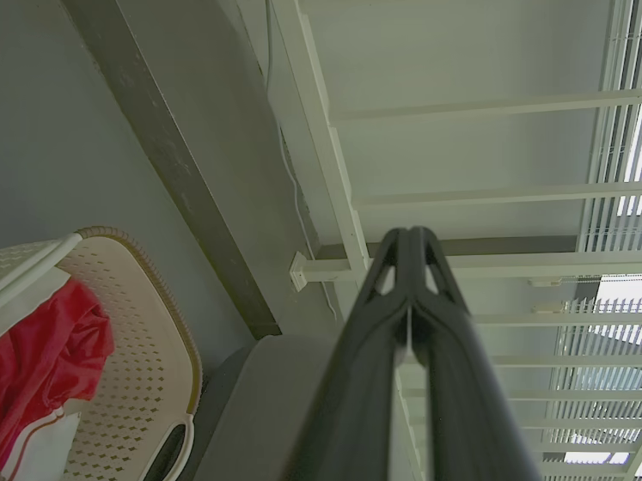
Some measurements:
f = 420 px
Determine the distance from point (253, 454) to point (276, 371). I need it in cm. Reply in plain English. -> Measured in 3D, the distance from point (253, 454) to point (276, 371) is 13.9 centimeters.
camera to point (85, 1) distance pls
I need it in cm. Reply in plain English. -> Relative to the camera, point (85, 1) sits at a depth of 55.9 centimeters.
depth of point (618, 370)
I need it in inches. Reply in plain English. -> From the viewpoint of this photo, point (618, 370) is 44.7 inches away.
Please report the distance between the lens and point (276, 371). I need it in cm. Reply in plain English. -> The distance from the camera to point (276, 371) is 73.9 centimeters.
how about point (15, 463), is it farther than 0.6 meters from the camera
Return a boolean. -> false
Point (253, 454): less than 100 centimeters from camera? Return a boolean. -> true
